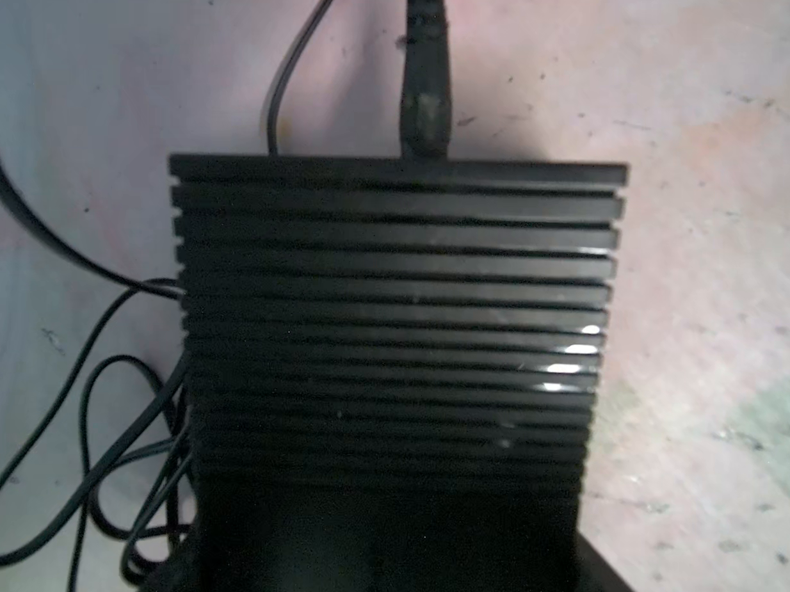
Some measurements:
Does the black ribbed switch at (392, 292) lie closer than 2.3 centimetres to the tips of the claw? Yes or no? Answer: no
